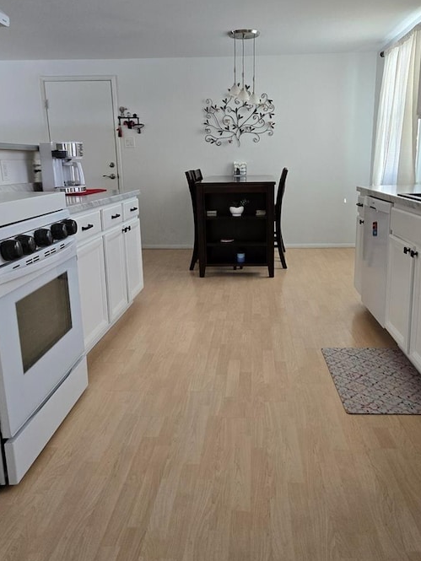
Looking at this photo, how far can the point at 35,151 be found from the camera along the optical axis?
2.93 metres

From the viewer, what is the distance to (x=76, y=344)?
6.93 feet

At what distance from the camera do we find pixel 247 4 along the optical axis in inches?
133

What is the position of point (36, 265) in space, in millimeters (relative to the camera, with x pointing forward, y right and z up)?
(1663, -623, 56)

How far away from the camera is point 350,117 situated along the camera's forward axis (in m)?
5.27

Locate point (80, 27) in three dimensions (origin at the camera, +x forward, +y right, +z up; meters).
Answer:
(4.00, -1.15, 2.24)

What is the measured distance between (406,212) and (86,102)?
14.5 ft

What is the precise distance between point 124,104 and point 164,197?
1.20m

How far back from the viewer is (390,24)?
3.99 m

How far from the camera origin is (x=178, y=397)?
2210mm

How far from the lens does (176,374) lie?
96.5 inches

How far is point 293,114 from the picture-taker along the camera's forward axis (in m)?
5.31

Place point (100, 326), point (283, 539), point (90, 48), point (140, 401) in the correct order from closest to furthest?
point (283, 539)
point (140, 401)
point (100, 326)
point (90, 48)

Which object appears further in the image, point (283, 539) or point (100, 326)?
point (100, 326)

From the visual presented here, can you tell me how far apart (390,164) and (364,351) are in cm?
267

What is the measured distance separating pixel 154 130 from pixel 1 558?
488 cm

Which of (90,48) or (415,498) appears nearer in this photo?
(415,498)

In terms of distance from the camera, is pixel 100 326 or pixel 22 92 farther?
pixel 22 92

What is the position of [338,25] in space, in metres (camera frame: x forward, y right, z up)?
(3.97, 1.15, 2.29)

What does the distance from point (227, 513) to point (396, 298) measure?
1522 millimetres

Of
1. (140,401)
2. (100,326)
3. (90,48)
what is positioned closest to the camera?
(140,401)

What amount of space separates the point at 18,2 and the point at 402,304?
3.40m

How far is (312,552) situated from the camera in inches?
52.3
